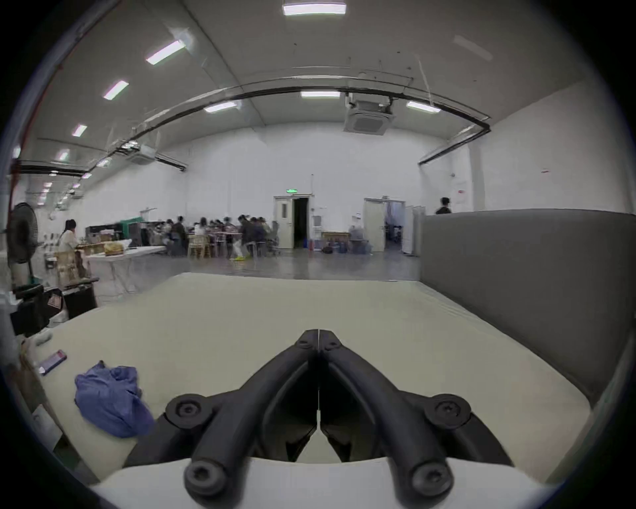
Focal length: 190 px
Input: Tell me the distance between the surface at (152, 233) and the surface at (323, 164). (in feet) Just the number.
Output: 23.1
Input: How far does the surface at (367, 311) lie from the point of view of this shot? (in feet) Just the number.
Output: 2.8
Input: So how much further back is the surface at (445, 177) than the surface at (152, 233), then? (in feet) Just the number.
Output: 5.4
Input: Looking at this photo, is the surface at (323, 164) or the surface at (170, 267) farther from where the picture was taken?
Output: surface at (323, 164)
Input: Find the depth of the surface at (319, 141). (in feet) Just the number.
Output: 22.3
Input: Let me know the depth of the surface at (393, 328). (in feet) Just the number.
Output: 2.2
